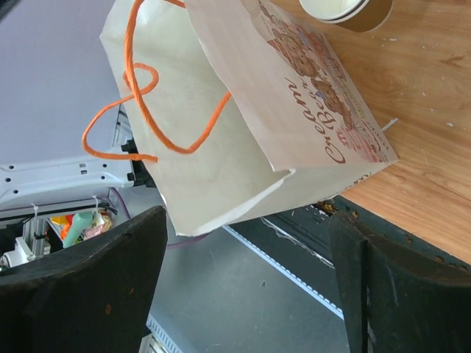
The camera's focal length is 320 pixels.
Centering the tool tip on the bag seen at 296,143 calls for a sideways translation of 3.0 centimeters to the right.
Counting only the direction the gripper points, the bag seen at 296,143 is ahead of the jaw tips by 7.1 centimeters.
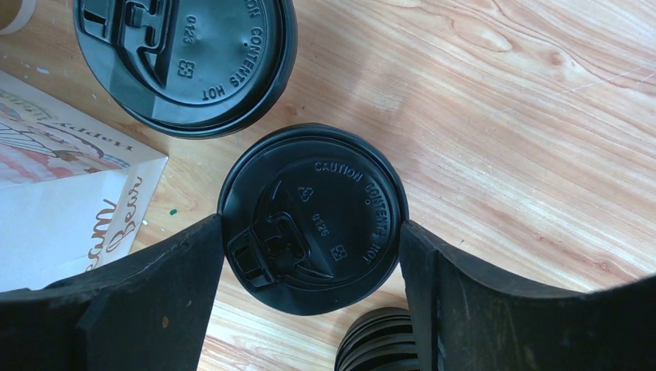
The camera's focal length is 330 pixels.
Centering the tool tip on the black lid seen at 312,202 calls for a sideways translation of 0.1 centimeters to the right.
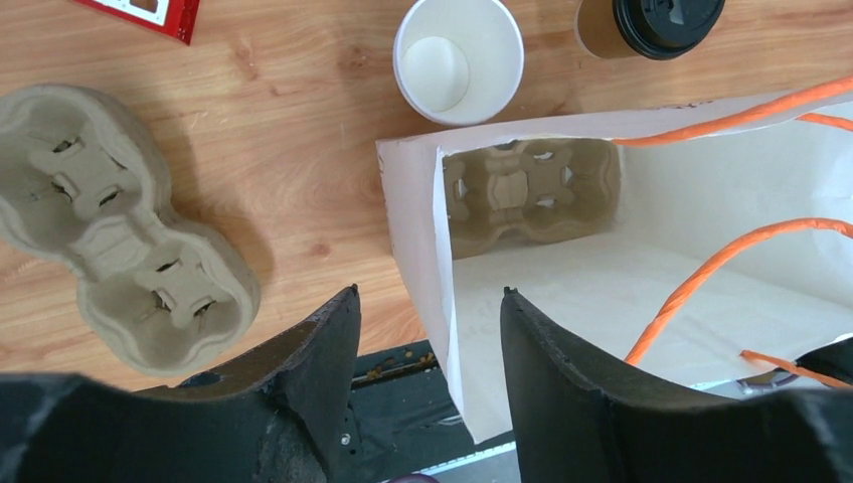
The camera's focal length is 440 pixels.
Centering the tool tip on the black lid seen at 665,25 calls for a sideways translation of 17.1 centimeters to the right.
